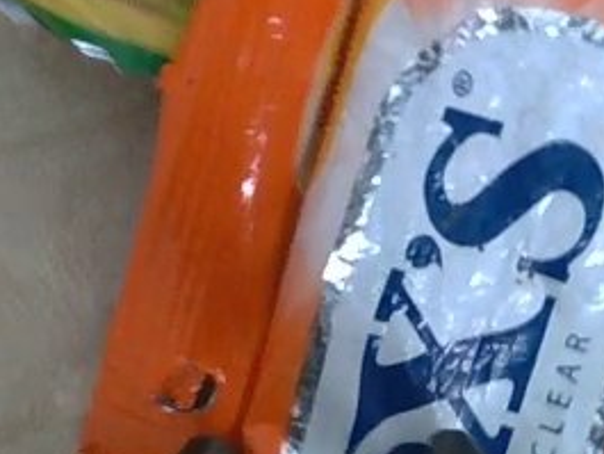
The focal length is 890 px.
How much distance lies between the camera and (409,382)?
0.083m

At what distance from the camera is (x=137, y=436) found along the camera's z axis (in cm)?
8.2

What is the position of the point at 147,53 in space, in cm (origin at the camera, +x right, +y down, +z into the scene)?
(-1.5, -1.7, 8.6)

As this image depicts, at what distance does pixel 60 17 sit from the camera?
0.083 metres

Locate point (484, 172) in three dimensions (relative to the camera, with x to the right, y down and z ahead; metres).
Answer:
(0.017, -0.005, 0.083)

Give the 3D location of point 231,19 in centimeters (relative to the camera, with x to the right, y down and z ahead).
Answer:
(-0.6, -1.9, 7.9)

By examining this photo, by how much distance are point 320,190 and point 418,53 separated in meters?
0.016

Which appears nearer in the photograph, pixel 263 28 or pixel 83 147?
pixel 263 28

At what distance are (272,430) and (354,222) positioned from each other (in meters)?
0.020

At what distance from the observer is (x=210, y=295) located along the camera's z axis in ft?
0.268

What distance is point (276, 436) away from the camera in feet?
0.272

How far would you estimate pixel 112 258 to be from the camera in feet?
0.333

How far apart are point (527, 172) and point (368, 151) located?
16mm

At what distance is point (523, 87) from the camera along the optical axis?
0.083 meters

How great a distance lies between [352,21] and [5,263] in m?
0.046

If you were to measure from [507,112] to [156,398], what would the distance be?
1.64 inches

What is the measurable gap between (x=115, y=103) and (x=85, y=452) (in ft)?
0.126

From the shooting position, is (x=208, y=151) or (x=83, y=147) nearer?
(x=208, y=151)

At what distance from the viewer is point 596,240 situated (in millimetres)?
86

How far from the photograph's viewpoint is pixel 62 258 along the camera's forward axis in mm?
100
